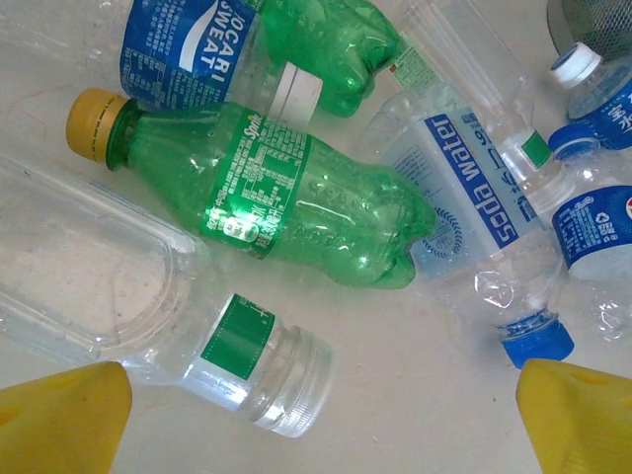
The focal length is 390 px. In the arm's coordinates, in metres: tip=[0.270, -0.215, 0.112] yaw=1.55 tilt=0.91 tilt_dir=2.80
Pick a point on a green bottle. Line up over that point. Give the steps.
Green bottle: at (253, 185)
Going straight down, the gripper lands at: (268, 387)
Offset right in the image ≈ -0.013 m
Offset up in the image ≈ 0.073 m
Image right, in the arm's axes = (cos(yaw), sin(yaw)) = (cos(1.55), sin(1.55)) = (0.021, 1.000)
Image up, in the arm's axes = (-sin(yaw), cos(yaw)) = (-1.000, 0.021)
Move = offset right · image right + offset up · image up = -0.013 · (0.021, 1.000) + 0.073 · (-1.000, 0.021) = (-0.073, -0.011) m
Goal = tip + move = (0.270, -0.215) + (-0.073, -0.011) = (0.197, -0.226) m
Distance to move = √((-0.073)² + (-0.011)²) = 0.074 m
Already lined up (within 0.02 m)? 0.074 ≥ 0.02, so no
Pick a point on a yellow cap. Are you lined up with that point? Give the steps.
Yellow cap: at (95, 109)
Going straight down, the gripper lands at: (268, 387)
Offset right in the image ≈ -0.075 m
Offset up in the image ≈ 0.101 m
Image right, in the arm's axes = (cos(yaw), sin(yaw)) = (cos(1.55), sin(1.55)) = (0.021, 1.000)
Image up, in the arm's axes = (-sin(yaw), cos(yaw)) = (-1.000, 0.021)
Move = offset right · image right + offset up · image up = -0.075 · (0.021, 1.000) + 0.101 · (-1.000, 0.021) = (-0.103, -0.073) m
Goal = tip + move = (0.270, -0.215) + (-0.103, -0.073) = (0.167, -0.288) m
Distance to move = √((-0.103)² + (-0.073)²) = 0.126 m
Lined up (within 0.02 m)? 0.126 ≥ 0.02, so no
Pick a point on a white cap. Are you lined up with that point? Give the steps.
White cap: at (576, 64)
Going straight down, the gripper lands at: (268, 387)
Offset right in the image ≈ 0.241 m
Offset up in the image ≈ 0.241 m
Image right, in the arm's axes = (cos(yaw), sin(yaw)) = (cos(1.55), sin(1.55)) = (0.021, 1.000)
Image up, in the arm's axes = (-sin(yaw), cos(yaw)) = (-1.000, 0.021)
Move = offset right · image right + offset up · image up = 0.241 · (0.021, 1.000) + 0.241 · (-1.000, 0.021) = (-0.236, 0.246) m
Goal = tip + move = (0.270, -0.215) + (-0.236, 0.246) = (0.034, 0.031) m
Distance to move = √((-0.236)² + 0.246²) = 0.341 m
Lined up (within 0.02 m)? 0.341 ≥ 0.02, so no
